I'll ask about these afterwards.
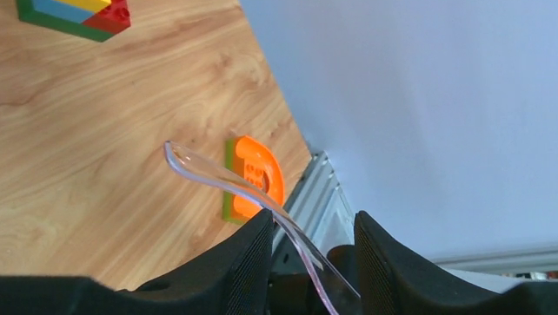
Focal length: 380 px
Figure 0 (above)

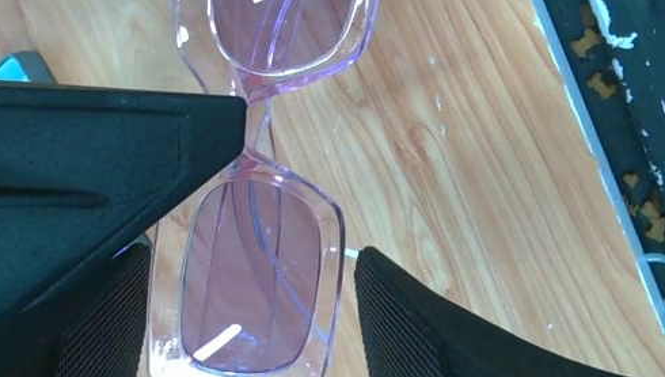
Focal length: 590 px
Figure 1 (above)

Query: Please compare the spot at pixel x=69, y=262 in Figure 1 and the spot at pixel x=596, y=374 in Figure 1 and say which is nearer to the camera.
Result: spot at pixel x=596, y=374 in Figure 1
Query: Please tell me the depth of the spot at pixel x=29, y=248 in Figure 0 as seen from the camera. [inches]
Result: 10.0
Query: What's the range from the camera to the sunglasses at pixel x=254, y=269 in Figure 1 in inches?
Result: 5.4
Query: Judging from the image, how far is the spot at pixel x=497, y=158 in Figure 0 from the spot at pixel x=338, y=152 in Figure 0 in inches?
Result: 10.3
